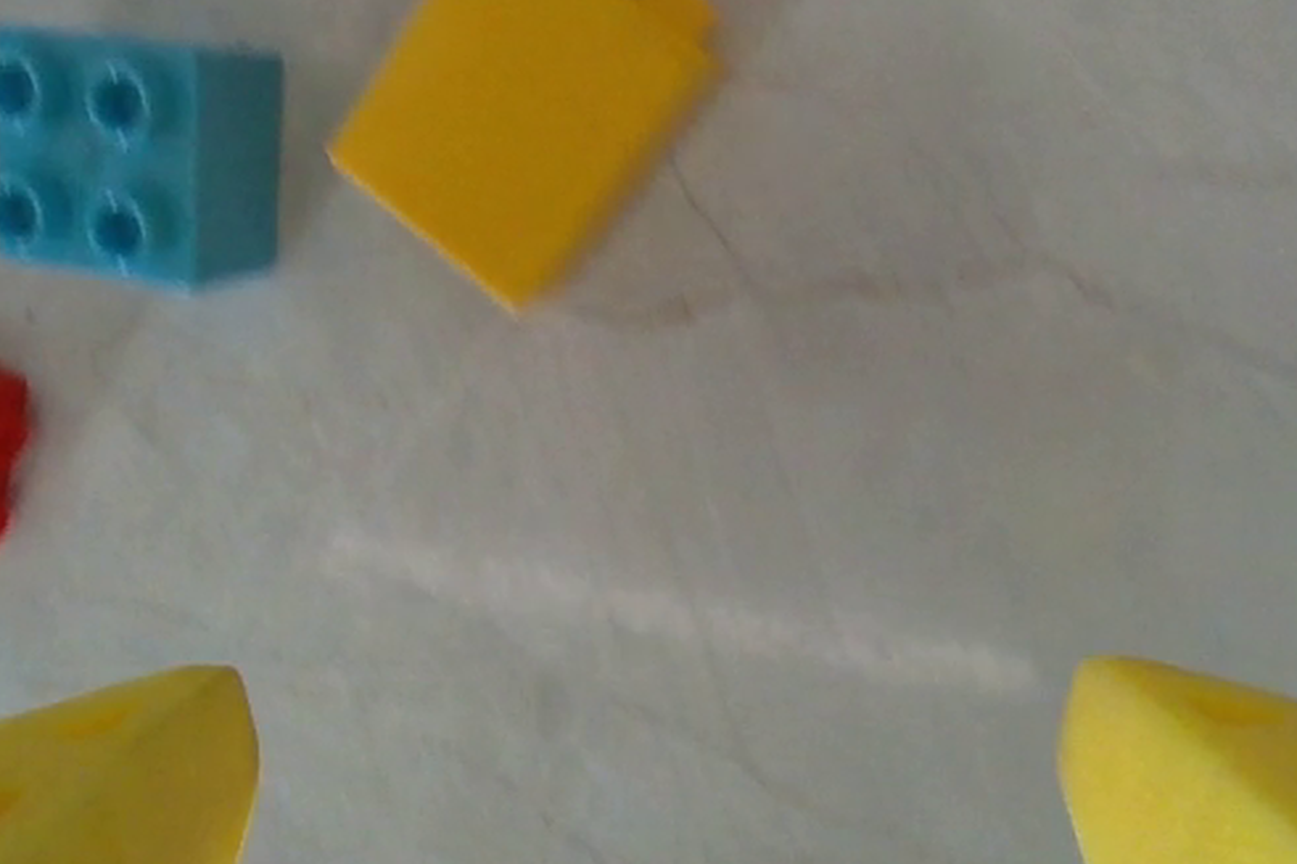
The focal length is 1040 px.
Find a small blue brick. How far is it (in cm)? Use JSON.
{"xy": [136, 149], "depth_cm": 13.2}
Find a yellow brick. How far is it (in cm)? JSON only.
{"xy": [534, 83], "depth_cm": 12.2}
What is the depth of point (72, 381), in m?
0.166
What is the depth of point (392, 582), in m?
0.158
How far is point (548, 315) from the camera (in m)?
0.143
